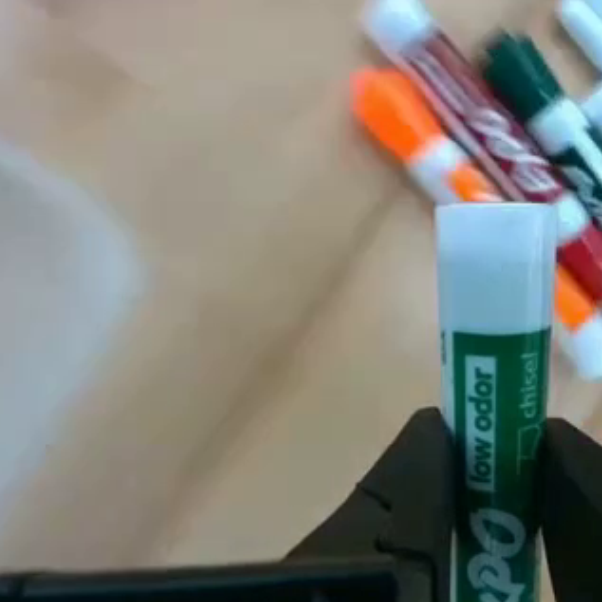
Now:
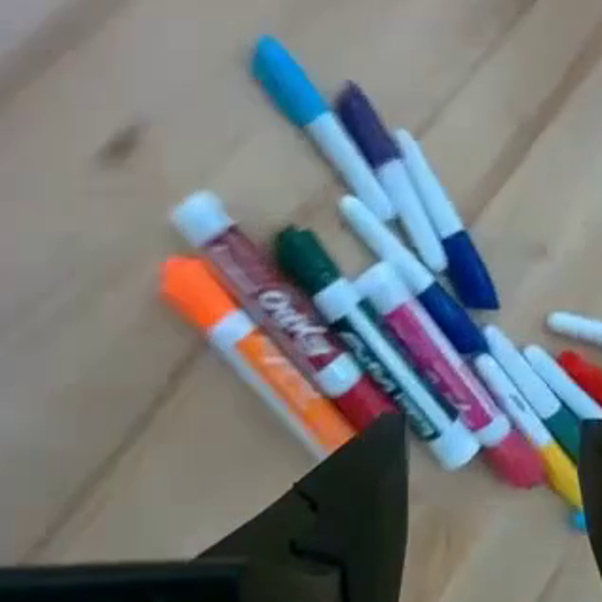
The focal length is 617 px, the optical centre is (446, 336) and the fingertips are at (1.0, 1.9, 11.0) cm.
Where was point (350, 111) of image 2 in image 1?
out of view
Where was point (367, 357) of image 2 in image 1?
[596, 197]
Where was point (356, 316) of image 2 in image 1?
[583, 144]
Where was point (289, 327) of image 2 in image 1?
[505, 155]
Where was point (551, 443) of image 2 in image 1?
out of view
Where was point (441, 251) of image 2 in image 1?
out of view
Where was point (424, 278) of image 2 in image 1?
out of view
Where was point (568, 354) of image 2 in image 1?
out of view
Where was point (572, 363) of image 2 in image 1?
out of view
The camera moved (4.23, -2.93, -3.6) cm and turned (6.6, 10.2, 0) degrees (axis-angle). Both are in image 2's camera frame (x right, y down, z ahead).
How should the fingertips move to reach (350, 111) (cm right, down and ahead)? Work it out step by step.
Match in image 1: out of view, so can't triangulate
Depth ≈ 24.7 cm
Right of the camera = (x - centre x) × depth / focal length = (350 - 446) × 24.7 / 617 = -3.8 cm
Down from the camera = (y - centre y) × depth / focal length = (111 - 336) × 24.7 / 617 = -9.0 cm
From the fingertips = (right, down, depth) - fingertips = (-3.8, -9.0, 24.7) - (1.0, 1.9, 11.0) = (-4.8, -10.9, 13.7) cm
Would closing now pinch that exact spot? no
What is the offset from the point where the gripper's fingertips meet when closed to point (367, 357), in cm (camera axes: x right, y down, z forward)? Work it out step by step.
Match in image 1: (596, 197)
Lens distortion: small
Without the rotation = (596, 197) rotated by (-6.6, -10.2, 0) degrees = (482, 273)
Parallax in x = 482 - 367 = 115 px
Pixels from centre = 482 - 446 = 36 px
Depth = (focal length × move right - pixels from centre × move ahead) / parallax = (617 × 4.23 - 36 × (-3.6)) / 115 = (2609.91 - (-129.6)) / 115 = 2739.51 / 115 = 23.8 cm
Right of the camera = (x - centre x) × depth / focal length = (367 - 446) × 23.8 / 617 = -3.0 cm
Down from the camera = (y - centre y) × depth / focal length = (357 - 336) × 23.8 / 617 = 0.8 cm
From the fingertips = (right, down, depth) - fingertips = (-3.0, 0.8, 23.8) - (1.0, 1.9, 11.0) = (-4.0, -1.1, 12.8) cm
Would closing now pinch that exact spot? no
